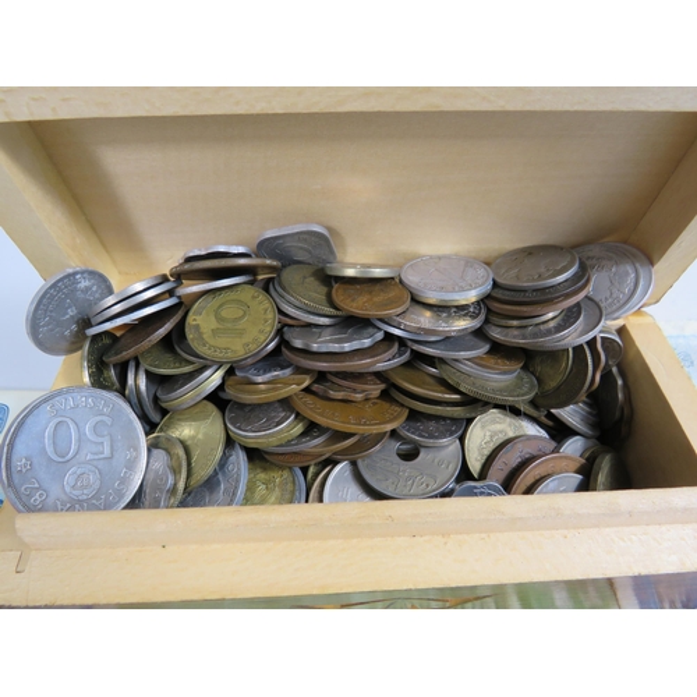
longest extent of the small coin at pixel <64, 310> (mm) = 21
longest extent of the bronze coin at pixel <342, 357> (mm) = 24
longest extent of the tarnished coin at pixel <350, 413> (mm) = 26
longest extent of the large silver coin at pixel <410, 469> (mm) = 25
